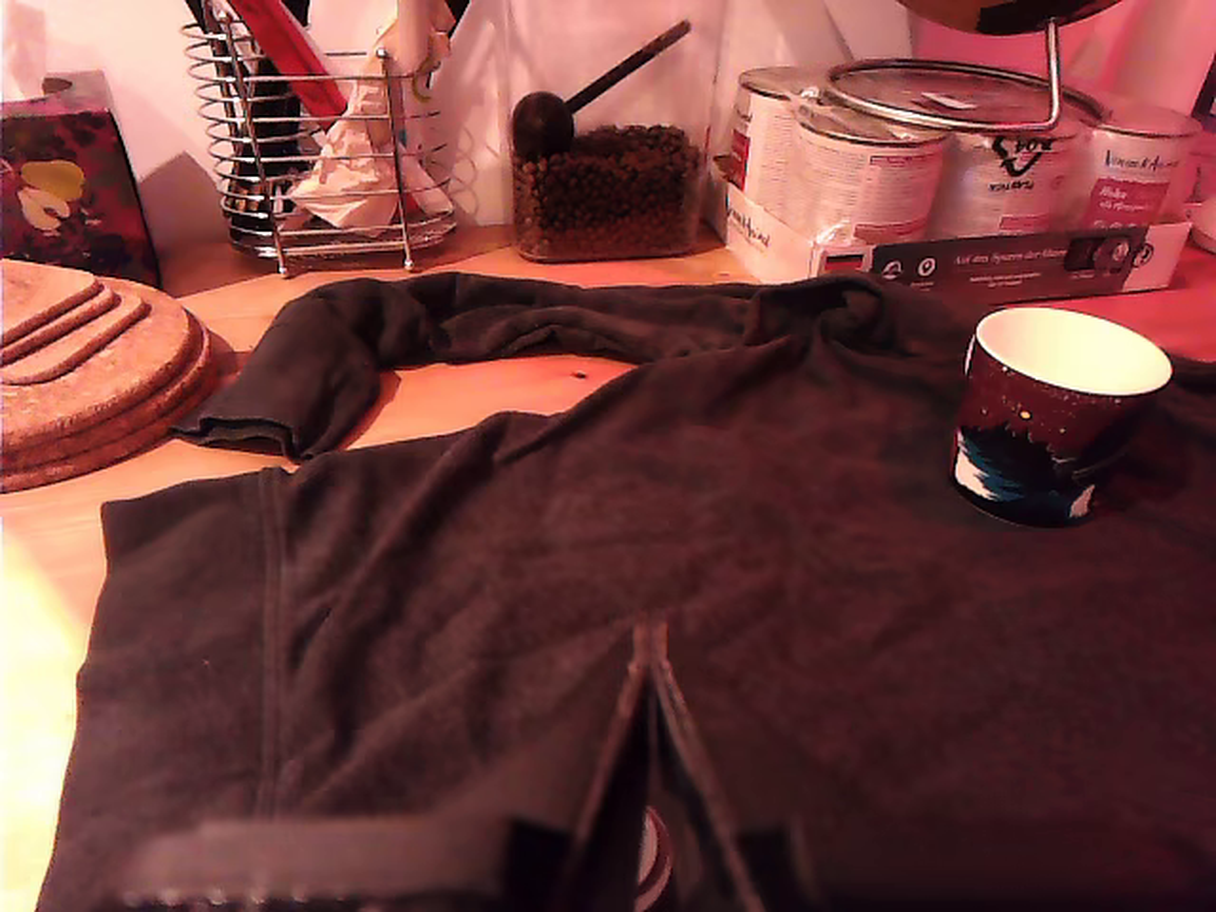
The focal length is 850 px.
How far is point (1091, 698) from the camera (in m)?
0.321
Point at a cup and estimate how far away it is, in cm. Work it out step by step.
Position in the image: (1028, 451)
Endpoints: (1017, 521), (1085, 315)
Size in pixels = sqrt((1085 - 1017)^2 + (521 - 315)^2) = 217 px
Actual size: about 10.7 cm
Depth = focal length * actual size / size in pixels = 850 * 10.7 / 217 = 41.9 cm
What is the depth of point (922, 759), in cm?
29.6
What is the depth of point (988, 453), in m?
0.403
